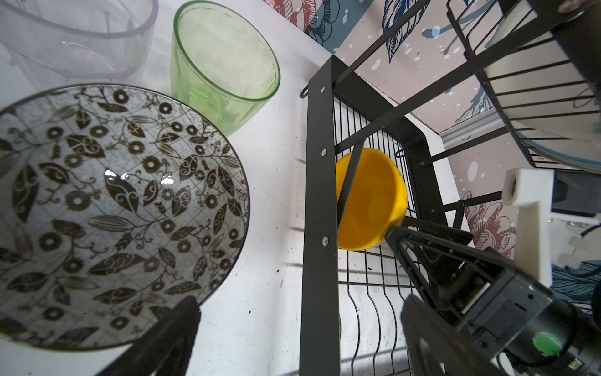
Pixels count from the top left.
Would the tool's pointing direction hit within 0.05 m of the yellow bowl at (x=376, y=205)?

no

what's the forward distance to the yellow bowl at (x=376, y=205) from the fingertips along the gripper's pointing direction

About 0.138 m.

